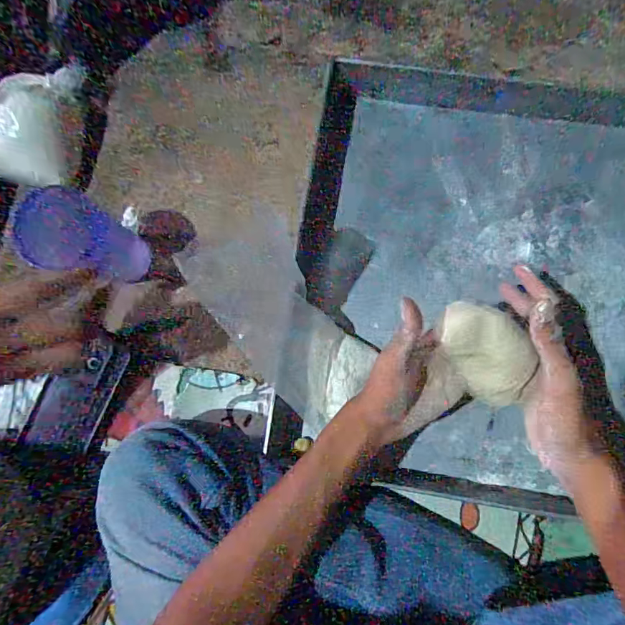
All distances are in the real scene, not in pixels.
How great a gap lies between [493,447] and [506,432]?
0.068 feet

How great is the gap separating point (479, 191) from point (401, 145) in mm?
100

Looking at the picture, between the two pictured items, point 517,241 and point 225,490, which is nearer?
point 225,490

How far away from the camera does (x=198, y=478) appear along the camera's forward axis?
14.62 inches

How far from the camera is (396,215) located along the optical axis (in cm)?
49.1

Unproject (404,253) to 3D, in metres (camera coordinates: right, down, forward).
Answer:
(0.104, -0.063, 0.483)

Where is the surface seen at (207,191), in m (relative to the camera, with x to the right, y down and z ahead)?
(-0.114, -0.133, 0.535)

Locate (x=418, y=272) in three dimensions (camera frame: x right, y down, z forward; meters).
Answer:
(0.119, -0.043, 0.478)

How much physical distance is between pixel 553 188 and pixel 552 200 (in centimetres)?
1.3

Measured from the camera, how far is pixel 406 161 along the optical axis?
493mm

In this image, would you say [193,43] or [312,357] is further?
[193,43]

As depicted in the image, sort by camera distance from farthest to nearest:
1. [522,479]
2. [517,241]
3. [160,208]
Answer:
[160,208] > [517,241] > [522,479]

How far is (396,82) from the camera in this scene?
19.45 inches

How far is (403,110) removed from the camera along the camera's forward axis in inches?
19.33

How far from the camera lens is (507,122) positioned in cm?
47.5

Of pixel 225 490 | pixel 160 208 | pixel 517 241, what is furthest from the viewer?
pixel 160 208

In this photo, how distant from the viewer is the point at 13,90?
516 millimetres

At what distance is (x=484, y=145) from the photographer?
1.578ft

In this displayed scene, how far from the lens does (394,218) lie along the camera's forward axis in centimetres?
49.0

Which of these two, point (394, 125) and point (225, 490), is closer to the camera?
point (225, 490)

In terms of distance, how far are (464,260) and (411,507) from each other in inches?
10.59

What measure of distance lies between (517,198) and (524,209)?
0.014 meters

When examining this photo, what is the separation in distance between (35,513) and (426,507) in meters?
0.376
